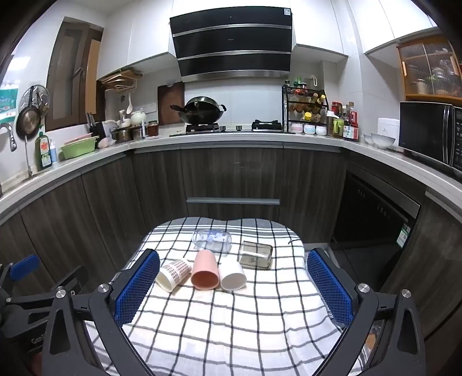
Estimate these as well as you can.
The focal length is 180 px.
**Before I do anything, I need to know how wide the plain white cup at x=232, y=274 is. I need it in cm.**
The span of the plain white cup at x=232, y=274 from edge to edge is 6.1 cm.

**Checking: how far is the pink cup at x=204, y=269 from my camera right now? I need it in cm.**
The distance from the camera to the pink cup at x=204, y=269 is 40.8 cm.

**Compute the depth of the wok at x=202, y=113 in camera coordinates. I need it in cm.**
Seen from the camera, the wok at x=202, y=113 lies at a depth of 106.1 cm.

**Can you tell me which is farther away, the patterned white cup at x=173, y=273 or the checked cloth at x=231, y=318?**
In terms of distance to the camera, between the patterned white cup at x=173, y=273 and the checked cloth at x=231, y=318 the larger belongs to the patterned white cup.

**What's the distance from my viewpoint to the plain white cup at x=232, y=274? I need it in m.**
The range from the camera to the plain white cup at x=232, y=274 is 0.406 m.

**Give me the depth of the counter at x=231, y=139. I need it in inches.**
From where the picture was taken, the counter at x=231, y=139 is about 36.4 in away.

